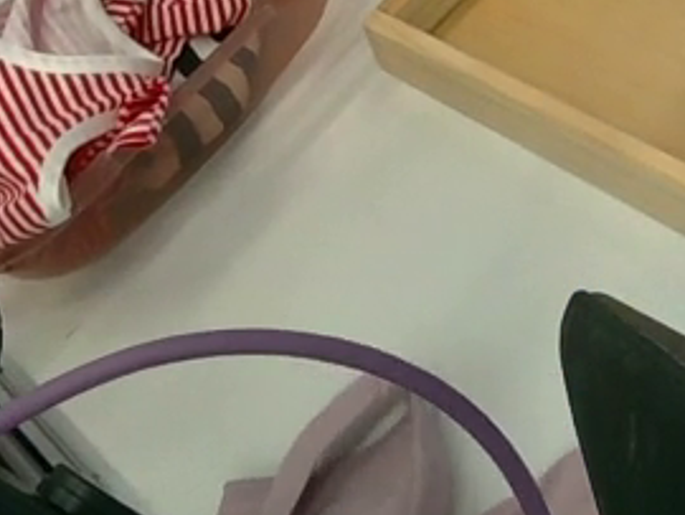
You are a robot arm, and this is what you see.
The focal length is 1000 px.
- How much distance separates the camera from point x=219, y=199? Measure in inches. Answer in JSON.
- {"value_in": 27.9}
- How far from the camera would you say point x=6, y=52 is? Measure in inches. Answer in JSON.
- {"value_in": 25.1}
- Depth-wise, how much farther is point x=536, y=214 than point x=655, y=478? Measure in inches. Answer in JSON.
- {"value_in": 20.2}
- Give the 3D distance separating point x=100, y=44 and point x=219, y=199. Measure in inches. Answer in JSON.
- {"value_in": 5.4}
